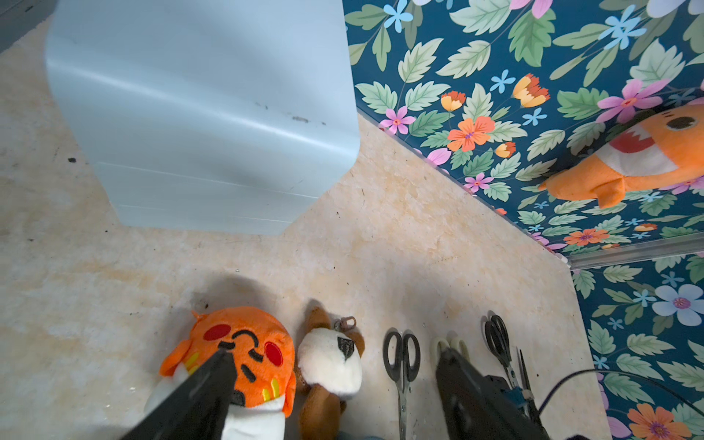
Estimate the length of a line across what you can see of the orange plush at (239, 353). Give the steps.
Real size ≈ 8.8 cm
Opposite edges: (190, 334), (295, 376)
Size in pixels = sqrt((295 - 190)^2 + (376 - 334)^2) = 113 px
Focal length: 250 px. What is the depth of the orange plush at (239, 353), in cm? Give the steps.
Depth = focal length * real size / size in pixels = 250 * 8.8 / 113 = 19.5 cm
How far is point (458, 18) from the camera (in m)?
0.33
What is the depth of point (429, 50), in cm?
36.4
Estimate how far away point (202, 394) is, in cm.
7.1
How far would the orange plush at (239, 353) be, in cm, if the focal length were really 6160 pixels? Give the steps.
Depth = focal length * real size / size in pixels = 6160 * 8.8 / 113 = 479.7 cm
